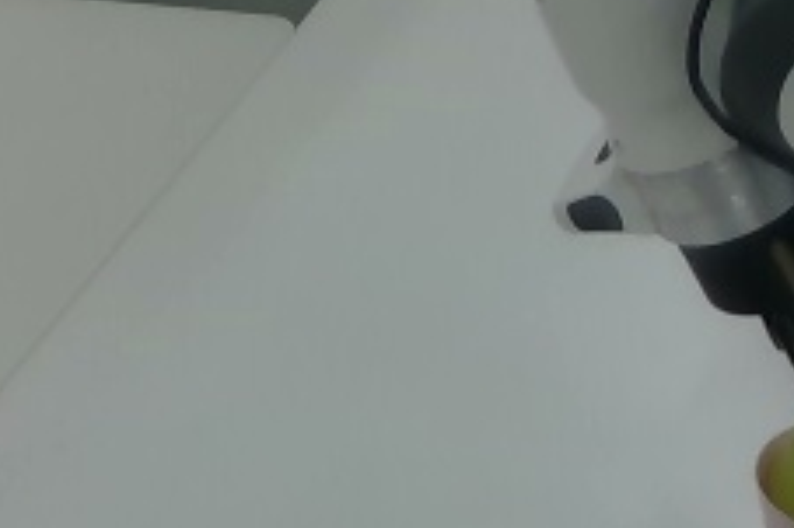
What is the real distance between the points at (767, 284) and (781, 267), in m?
0.011
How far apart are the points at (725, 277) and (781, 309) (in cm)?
3.1
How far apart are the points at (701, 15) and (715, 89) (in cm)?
3.7
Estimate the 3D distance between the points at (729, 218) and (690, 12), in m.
0.107
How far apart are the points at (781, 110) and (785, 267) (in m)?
0.175
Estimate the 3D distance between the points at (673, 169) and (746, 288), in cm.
8.2
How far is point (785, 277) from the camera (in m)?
1.010
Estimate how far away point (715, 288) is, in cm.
103.1
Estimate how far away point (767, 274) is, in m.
1.008
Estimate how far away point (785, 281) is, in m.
1.011
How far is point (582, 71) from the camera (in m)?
0.951
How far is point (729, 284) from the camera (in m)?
1.021
